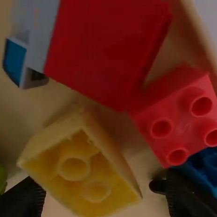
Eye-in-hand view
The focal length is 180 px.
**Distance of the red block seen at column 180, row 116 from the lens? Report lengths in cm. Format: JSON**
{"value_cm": 7.2}

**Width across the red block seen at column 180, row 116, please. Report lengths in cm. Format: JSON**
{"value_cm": 3.2}

